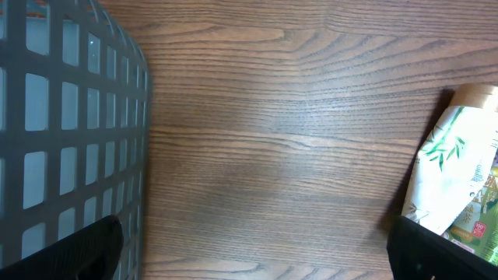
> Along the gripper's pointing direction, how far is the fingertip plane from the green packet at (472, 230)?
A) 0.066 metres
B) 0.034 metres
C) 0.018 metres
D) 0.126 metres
D)
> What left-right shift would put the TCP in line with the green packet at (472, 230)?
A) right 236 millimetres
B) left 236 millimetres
A)
